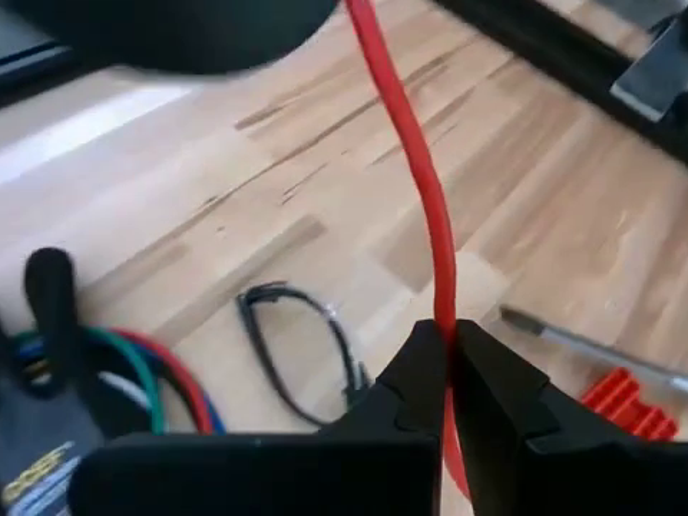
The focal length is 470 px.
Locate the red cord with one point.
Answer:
[414, 174]

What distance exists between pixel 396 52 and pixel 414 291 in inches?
9.35

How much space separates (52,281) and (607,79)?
448mm

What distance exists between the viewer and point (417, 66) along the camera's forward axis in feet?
1.32

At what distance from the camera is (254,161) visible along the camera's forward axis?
12.56 inches

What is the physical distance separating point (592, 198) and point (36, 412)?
366mm

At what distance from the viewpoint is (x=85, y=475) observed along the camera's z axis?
1.44 inches

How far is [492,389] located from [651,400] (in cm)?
26.2

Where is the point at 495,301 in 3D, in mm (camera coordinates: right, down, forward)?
(96, 28, 285)

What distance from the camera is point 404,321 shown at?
0.887ft

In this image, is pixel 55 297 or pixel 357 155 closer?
pixel 55 297

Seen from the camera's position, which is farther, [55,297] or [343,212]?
[343,212]

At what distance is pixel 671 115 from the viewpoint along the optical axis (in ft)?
1.25

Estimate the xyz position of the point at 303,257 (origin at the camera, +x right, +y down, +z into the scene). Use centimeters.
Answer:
(-2.4, 0.0, 28.5)

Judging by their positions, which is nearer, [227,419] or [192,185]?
[227,419]

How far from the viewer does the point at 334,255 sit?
28.9cm

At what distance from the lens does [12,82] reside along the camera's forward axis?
31.0cm

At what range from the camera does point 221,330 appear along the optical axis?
25.5 cm
